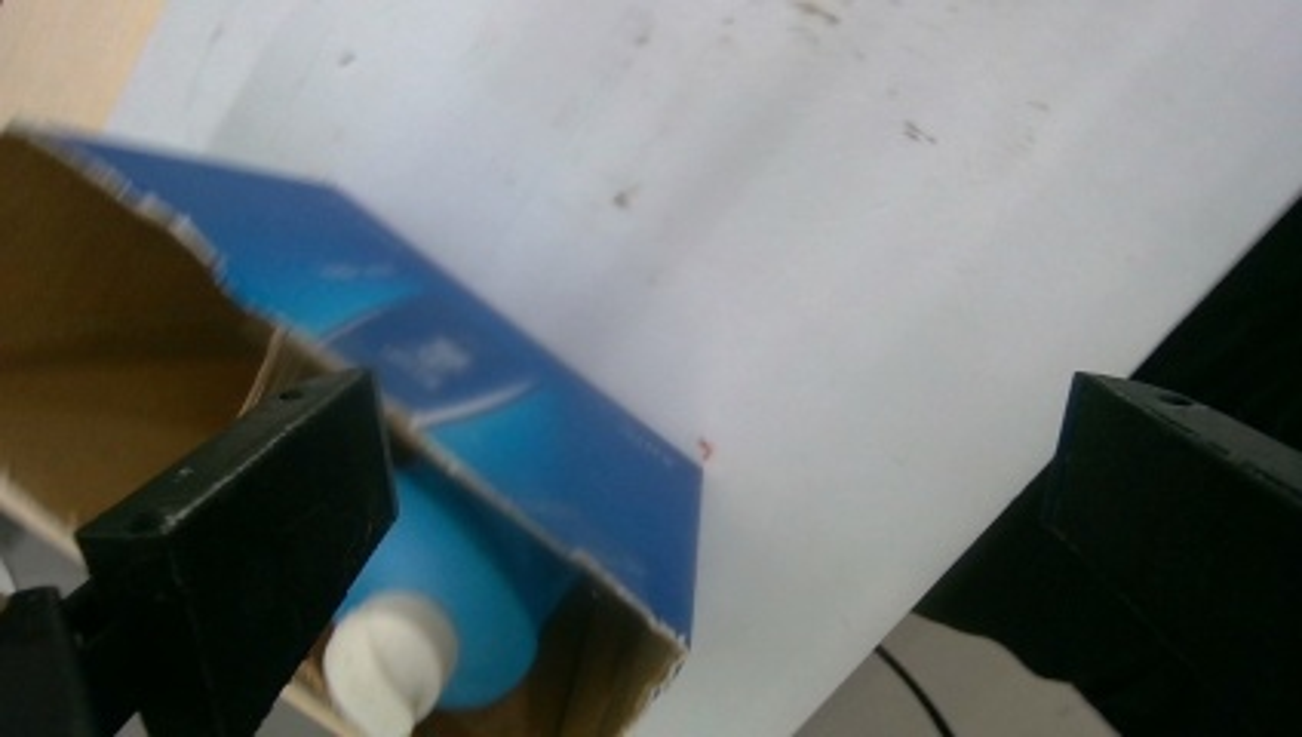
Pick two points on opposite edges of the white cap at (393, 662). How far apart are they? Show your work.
Real size ≈ 3.1 cm
Opposite edges: (345, 621), (436, 700)
Size in pixels = √((436 − 345)² + (700 − 621)²) = 121 px
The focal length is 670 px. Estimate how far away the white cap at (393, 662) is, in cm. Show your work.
Depth = focal length × real size ÷ size in pixels = 670 × 3.1 ÷ 121 = 17.2 cm
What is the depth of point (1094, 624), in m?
0.39
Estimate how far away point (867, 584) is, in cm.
35.9
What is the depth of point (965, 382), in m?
0.34
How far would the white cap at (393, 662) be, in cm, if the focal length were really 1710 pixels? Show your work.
Depth = focal length × real size ÷ size in pixels = 1710 × 3.1 ÷ 121 = 43.8 cm
